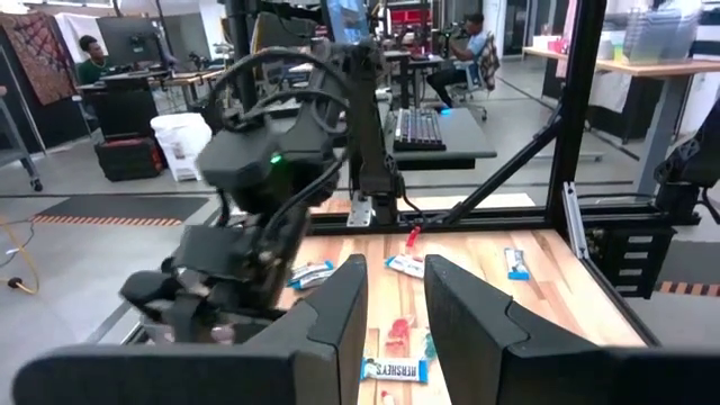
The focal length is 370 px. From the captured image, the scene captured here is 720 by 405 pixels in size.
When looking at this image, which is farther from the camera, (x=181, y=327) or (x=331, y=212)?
(x=331, y=212)

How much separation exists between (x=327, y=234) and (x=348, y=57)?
0.426m

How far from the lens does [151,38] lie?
388.2 centimetres

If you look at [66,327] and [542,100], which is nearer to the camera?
[66,327]

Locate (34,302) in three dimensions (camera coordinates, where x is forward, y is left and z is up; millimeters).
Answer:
(2071, 1889, -553)

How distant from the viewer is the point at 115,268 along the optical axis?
2330mm

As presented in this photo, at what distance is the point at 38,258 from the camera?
2.515 metres

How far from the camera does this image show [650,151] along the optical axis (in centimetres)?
207.7

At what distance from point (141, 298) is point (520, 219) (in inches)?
28.31

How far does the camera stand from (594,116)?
3740 mm

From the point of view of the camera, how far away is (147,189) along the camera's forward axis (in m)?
3.521

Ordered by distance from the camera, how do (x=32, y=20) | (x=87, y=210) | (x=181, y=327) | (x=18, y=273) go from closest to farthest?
(x=181, y=327), (x=18, y=273), (x=87, y=210), (x=32, y=20)

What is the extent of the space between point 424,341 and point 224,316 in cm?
32.3

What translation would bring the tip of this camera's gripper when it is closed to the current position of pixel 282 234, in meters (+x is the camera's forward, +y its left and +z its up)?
(0.212, 0.081, -0.006)

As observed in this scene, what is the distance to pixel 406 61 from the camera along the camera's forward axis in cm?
358.7

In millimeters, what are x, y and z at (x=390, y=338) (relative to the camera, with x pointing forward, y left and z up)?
(530, -40, -193)

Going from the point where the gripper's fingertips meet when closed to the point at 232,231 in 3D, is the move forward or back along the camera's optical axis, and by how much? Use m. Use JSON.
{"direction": "forward", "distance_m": 0.153}

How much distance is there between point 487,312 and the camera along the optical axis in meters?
0.070

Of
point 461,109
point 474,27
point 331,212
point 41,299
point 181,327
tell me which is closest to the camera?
point 181,327

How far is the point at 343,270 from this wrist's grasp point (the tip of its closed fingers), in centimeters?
2.3

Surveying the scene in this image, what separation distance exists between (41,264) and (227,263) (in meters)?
3.036

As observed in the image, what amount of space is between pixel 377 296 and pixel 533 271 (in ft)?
0.929

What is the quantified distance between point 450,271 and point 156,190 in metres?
3.937

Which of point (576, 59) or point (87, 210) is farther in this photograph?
point (87, 210)

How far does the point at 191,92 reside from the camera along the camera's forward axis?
173.52 inches

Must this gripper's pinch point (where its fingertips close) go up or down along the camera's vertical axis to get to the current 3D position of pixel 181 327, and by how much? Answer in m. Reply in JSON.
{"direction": "down", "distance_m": 0.074}

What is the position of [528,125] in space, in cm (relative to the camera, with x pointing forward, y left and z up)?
(390.2, -177.2, 86.4)
